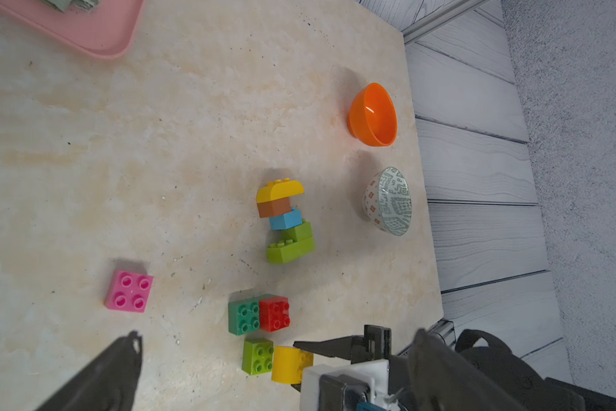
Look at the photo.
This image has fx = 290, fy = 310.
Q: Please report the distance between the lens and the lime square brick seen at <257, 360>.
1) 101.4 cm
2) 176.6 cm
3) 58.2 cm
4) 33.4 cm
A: 4
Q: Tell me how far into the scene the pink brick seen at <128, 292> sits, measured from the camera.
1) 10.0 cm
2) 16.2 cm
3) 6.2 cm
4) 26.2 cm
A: 4
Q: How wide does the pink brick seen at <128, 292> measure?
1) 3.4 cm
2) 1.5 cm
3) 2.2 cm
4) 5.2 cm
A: 1
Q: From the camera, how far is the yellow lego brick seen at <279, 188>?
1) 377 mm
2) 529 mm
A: 1
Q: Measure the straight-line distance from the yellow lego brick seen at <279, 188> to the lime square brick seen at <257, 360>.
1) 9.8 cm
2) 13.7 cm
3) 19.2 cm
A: 3
